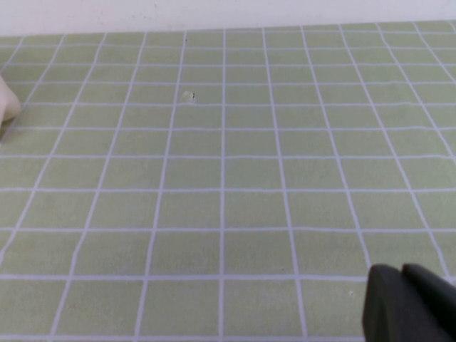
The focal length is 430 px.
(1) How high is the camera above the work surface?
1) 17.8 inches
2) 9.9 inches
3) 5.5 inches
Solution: 2) 9.9 inches
